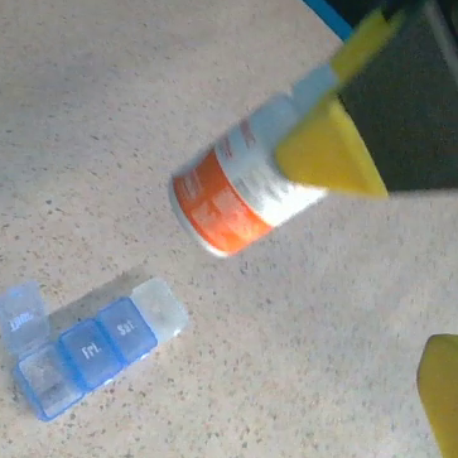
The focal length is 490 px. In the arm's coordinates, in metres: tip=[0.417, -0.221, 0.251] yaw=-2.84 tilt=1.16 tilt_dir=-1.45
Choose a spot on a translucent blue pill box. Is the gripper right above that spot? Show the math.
Translucent blue pill box: at (59, 370)
Going straight down, the gripper lands: below the image
Gap right in the image ≈ 0.015 m
Gap up in the image ≈ 0.057 m
Image right, in the arm's axes = (cos(yaw), sin(yaw)) = (cos(-2.84), sin(-2.84)) = (-0.955, -0.297)
Image up, in the arm's axes = (-sin(yaw), cos(yaw)) = (0.297, -0.955)
Move = gap right × image right + gap up × image up = 0.015 × (-0.955, -0.297) + 0.057 × (0.297, -0.955) = (0.003, -0.059) m
Target = tip + move = (0.417, -0.221) + (0.003, -0.059) = (0.420, -0.280) m
Distance to move = √(0.003² + (-0.059)²) = 0.059 m
Lined up (within 0.02 m)? 0.059 ≥ 0.02, so no
